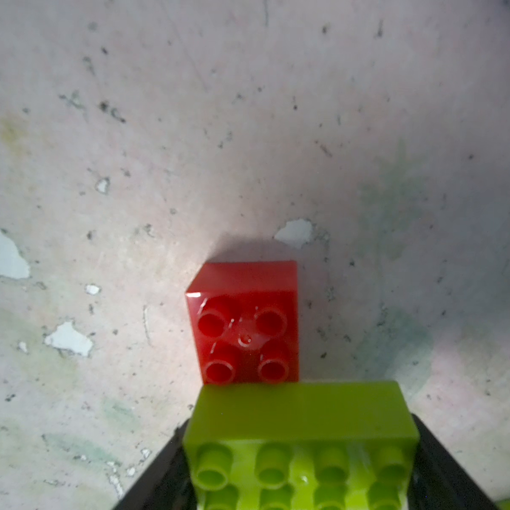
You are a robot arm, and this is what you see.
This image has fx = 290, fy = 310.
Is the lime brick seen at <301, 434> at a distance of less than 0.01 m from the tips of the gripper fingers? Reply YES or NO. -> NO.
